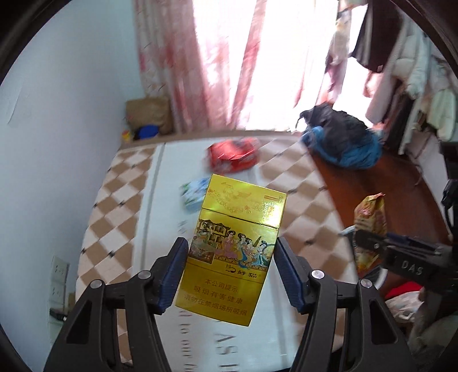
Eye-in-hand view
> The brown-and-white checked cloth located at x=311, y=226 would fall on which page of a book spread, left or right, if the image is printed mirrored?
left
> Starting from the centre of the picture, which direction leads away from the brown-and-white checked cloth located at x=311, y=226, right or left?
left
